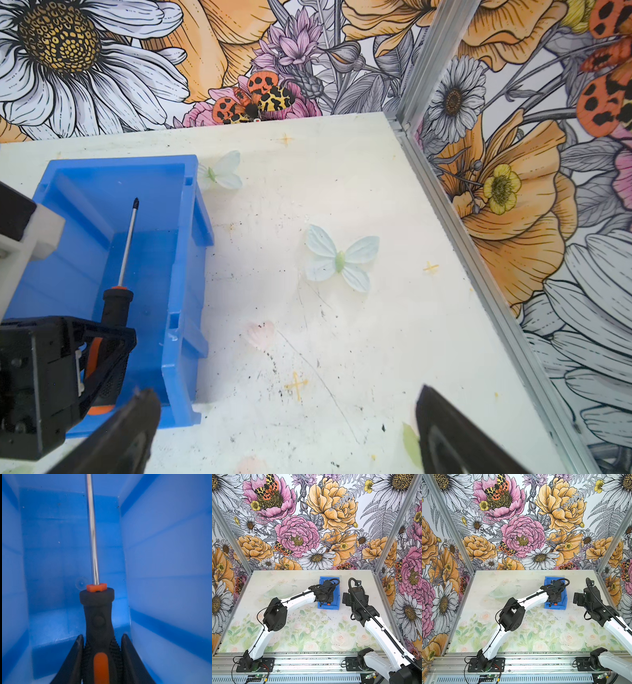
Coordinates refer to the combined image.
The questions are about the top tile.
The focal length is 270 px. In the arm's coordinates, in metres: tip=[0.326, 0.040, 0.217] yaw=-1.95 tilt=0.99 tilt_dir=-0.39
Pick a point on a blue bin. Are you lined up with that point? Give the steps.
Blue bin: pixel (184, 228)
Where the gripper would land if it went straight down: (279, 407)
Gap right in the picture ≈ -0.089 m
Gap up in the picture ≈ 0.134 m
Picture right, in the arm's axes = (cos(yaw), sin(yaw)) = (cos(-1.95), sin(-1.95)) = (-0.370, -0.929)
Picture up, in the arm's axes = (-sin(yaw), cos(yaw)) = (0.929, -0.370)
Move = gap right × picture right + gap up × picture up = -0.089 × (-0.370, -0.929) + 0.134 × (0.929, -0.370) = (0.157, 0.033) m
Target = tip + move = (0.326, 0.040) + (0.157, 0.033) = (0.483, 0.073) m
Distance to move = √(0.157² + 0.033²) = 0.160 m
Lined up (within 0.02 m)? 0.160 ≥ 0.02, so no
